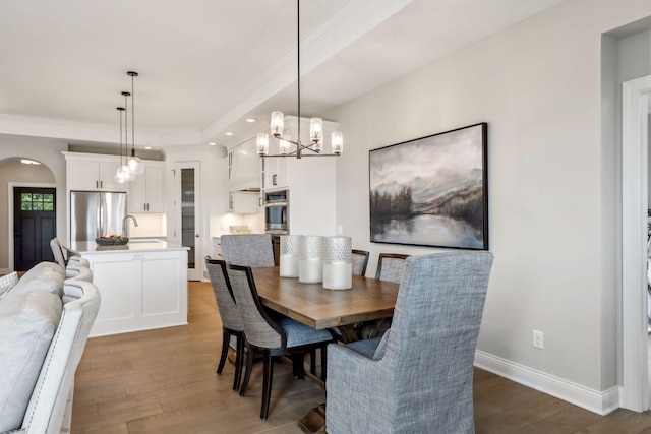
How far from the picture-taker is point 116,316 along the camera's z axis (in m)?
4.14

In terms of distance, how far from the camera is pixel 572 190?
256cm

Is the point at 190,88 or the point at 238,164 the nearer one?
the point at 190,88

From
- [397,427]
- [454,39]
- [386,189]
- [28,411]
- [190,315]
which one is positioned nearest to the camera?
[28,411]

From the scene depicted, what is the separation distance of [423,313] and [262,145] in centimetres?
197

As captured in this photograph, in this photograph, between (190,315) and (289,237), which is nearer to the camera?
(289,237)

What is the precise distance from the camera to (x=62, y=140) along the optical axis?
21.8 feet

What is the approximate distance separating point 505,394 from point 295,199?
9.89ft

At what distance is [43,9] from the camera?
3041 mm

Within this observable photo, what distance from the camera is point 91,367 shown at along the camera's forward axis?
319 cm

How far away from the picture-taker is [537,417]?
93.2 inches

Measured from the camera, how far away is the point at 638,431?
2.21 metres

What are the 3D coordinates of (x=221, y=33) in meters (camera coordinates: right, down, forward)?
(-0.90, -1.59, 3.45)

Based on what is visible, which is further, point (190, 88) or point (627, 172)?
point (190, 88)

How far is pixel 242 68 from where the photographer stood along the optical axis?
14.0 ft

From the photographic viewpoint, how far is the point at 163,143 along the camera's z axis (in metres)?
7.29

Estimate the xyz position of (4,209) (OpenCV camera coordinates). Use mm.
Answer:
(-6744, -150, 8406)

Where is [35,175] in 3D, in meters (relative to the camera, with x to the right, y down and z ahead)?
(-6.27, -0.90, 8.64)

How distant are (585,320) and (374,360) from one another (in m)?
1.59

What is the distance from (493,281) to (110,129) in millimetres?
6498

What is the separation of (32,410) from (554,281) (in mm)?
2822

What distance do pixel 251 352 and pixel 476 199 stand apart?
2.02 meters

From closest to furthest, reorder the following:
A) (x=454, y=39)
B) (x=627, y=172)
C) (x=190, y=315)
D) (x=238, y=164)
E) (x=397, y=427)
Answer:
(x=397, y=427) → (x=627, y=172) → (x=454, y=39) → (x=190, y=315) → (x=238, y=164)
